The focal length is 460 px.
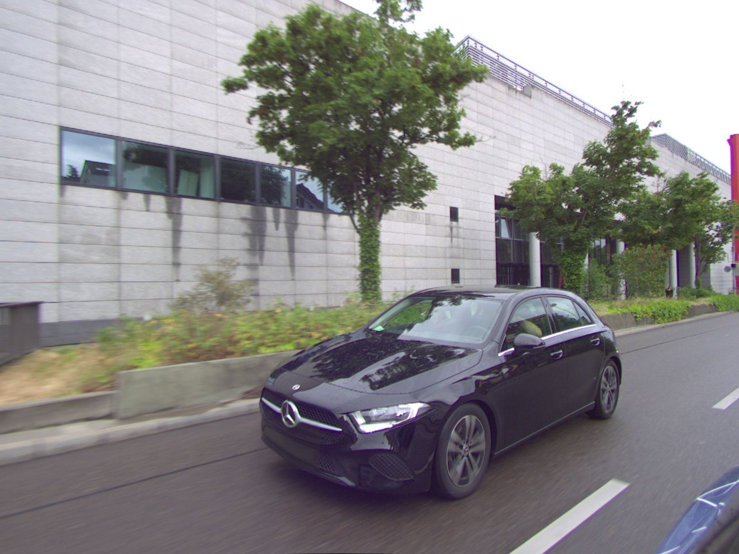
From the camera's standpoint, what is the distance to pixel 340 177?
40.7ft

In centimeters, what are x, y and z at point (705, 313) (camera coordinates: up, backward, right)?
(-146, -2033, 1424)

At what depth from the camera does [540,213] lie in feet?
72.0

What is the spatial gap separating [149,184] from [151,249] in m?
2.25

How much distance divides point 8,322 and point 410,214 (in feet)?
54.2

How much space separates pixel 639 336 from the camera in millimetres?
12143

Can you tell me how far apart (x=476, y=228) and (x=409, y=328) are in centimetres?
2074

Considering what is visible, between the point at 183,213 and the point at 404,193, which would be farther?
the point at 183,213

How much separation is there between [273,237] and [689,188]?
24991 millimetres

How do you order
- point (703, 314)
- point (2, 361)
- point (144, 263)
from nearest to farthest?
1. point (2, 361)
2. point (144, 263)
3. point (703, 314)

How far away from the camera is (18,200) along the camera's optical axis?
36.4 ft

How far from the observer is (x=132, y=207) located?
1298 centimetres

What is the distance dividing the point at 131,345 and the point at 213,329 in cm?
113

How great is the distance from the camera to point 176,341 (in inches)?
207

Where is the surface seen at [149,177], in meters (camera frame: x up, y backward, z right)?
(3.07, -14.18, -7.00)

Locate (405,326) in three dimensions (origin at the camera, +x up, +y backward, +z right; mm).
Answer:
(-490, -4734, 363)

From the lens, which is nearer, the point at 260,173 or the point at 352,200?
the point at 352,200

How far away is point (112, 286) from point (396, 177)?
8.47 m

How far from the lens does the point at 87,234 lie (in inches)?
479

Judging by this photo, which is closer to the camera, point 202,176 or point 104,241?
point 104,241

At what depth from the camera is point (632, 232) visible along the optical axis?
29912 millimetres

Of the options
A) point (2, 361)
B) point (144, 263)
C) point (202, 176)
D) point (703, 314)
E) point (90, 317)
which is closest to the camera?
point (2, 361)

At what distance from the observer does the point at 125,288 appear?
42.0 ft
